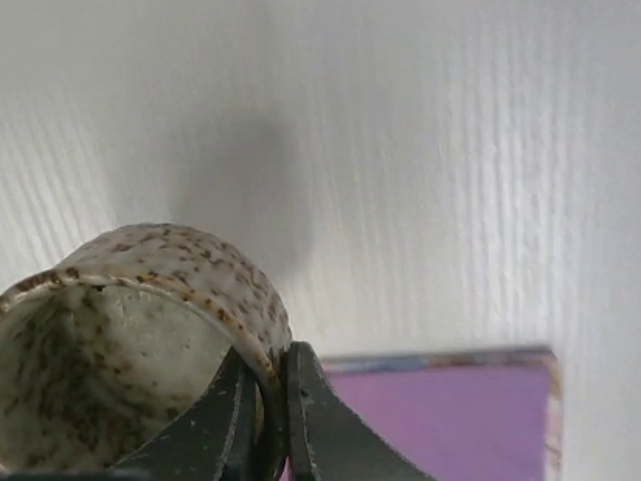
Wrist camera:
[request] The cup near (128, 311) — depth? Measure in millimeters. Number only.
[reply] 157
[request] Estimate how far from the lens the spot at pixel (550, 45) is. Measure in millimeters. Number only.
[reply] 171
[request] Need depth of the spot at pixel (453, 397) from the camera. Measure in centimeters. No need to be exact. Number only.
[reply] 21
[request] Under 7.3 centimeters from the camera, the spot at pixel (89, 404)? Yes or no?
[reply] No.
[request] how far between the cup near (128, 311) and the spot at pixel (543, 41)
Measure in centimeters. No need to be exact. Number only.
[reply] 13
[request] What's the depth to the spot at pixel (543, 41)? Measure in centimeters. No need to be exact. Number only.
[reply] 17
